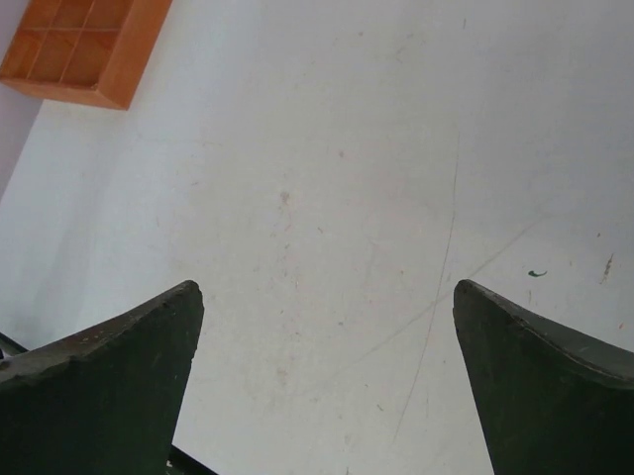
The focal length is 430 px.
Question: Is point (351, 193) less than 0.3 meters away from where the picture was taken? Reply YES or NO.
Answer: NO

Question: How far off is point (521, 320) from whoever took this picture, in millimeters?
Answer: 99 millimeters

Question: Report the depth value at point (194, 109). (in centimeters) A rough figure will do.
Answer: 52 centimeters

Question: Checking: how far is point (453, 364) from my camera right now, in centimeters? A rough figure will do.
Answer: 33 centimeters

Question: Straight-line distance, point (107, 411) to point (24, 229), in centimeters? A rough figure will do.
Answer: 65 centimeters

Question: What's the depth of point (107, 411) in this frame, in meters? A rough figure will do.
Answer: 0.09 meters

